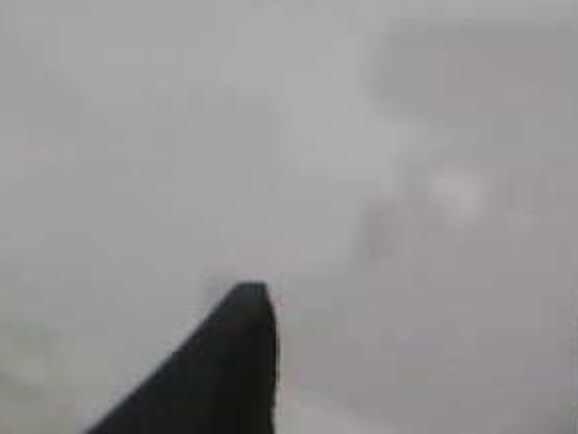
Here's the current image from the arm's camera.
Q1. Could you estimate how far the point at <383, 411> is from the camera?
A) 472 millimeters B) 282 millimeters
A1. B

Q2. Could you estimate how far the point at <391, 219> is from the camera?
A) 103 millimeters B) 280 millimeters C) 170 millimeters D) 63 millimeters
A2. B

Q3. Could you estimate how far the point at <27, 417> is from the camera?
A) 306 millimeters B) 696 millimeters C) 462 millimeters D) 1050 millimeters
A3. A

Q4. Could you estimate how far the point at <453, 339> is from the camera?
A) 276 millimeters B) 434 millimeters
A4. A

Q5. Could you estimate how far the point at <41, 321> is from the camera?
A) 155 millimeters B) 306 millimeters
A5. B

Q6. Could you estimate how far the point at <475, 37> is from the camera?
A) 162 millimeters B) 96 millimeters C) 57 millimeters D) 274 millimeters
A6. D

